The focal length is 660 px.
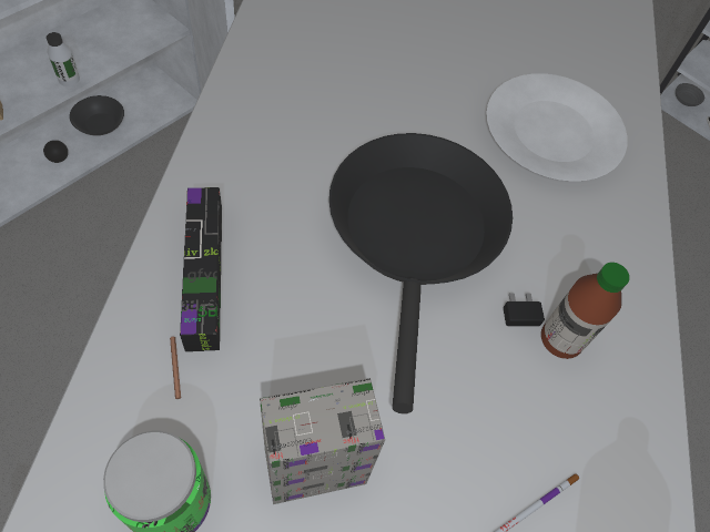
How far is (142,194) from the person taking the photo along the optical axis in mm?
1696

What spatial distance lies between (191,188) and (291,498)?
15.37 inches

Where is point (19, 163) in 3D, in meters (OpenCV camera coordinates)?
(-0.845, -0.259, 1.698)

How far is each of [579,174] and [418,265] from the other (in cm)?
29.0

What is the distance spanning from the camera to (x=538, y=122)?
1.002 metres

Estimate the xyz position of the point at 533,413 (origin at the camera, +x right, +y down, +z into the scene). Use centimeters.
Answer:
(20.7, 17.2, 76.0)

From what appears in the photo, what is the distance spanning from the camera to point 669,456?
0.748m

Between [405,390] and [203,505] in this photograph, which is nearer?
[203,505]

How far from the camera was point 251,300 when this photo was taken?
31.71 inches

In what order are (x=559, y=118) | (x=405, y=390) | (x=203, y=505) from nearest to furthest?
(x=203, y=505) → (x=405, y=390) → (x=559, y=118)

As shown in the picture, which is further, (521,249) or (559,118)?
(559,118)

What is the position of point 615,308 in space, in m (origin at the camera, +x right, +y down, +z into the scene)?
(0.281, 0.046, 0.705)

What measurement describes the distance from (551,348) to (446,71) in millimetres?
491

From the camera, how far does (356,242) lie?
2.816 ft

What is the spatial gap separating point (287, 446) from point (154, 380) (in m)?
0.252

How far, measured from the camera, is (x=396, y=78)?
102.9 cm

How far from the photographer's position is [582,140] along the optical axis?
99.1cm

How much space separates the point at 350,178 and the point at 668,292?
0.451 metres

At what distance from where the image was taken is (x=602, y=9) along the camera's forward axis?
1.169 metres

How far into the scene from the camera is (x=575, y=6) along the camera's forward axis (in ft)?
3.828

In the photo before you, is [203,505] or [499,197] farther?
[499,197]

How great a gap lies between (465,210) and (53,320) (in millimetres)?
1035

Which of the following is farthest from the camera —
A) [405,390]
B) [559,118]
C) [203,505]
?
[559,118]
